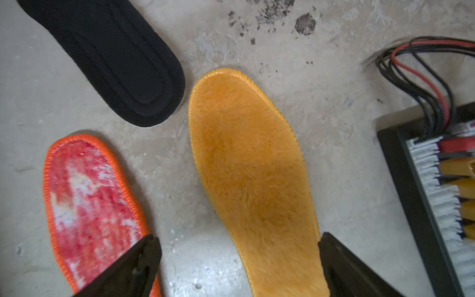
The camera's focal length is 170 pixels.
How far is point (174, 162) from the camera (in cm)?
13.9
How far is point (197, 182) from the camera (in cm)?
13.6
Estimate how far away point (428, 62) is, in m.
0.131
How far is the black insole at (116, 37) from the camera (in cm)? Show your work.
Real span ≈ 6.7 cm
Edge pixels: (81, 69), (141, 15)
Span in the image = √((141 − 81)² + (69 − 15)²) = 81 px
Depth = focal length × real span ÷ span in the image = 170 × 6.7 ÷ 81 = 14.1 cm
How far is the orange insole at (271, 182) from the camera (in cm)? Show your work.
Real span ≈ 7.5 cm
Edge pixels: (212, 202), (306, 171)
Span in the image = √((306 − 212)² + (202 − 171)²) = 99 px
Depth = focal length × real span ÷ span in the image = 170 × 7.5 ÷ 99 = 12.9 cm
